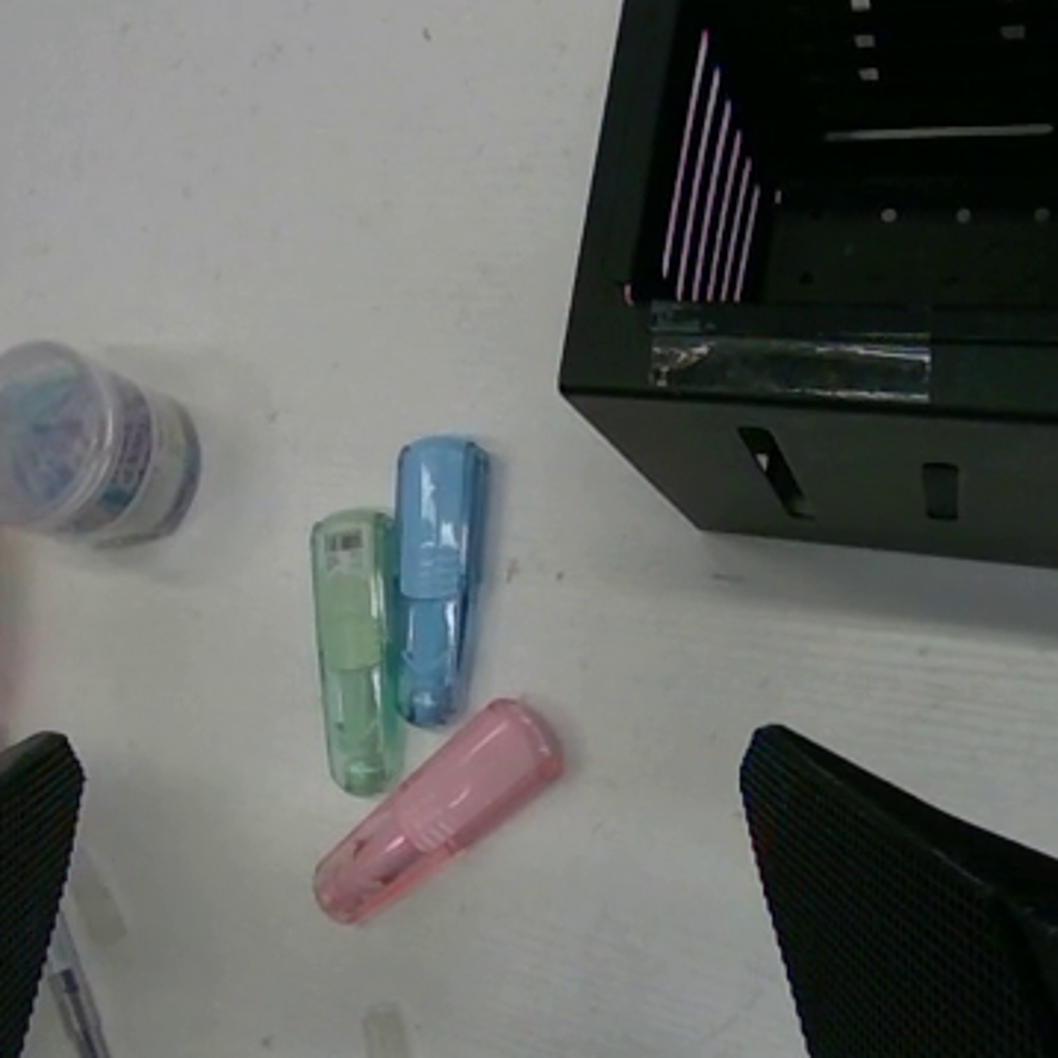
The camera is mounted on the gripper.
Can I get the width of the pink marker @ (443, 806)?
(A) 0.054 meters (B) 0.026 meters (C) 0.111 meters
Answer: B
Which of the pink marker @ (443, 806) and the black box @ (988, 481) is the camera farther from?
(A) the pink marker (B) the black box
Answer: A
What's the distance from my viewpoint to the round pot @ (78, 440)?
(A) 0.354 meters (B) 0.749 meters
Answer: A
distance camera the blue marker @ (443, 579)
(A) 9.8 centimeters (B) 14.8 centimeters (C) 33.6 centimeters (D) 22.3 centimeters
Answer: C
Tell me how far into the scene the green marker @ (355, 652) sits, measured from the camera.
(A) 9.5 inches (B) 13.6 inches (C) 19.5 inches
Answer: B
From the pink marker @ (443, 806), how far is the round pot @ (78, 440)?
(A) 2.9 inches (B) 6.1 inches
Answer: B
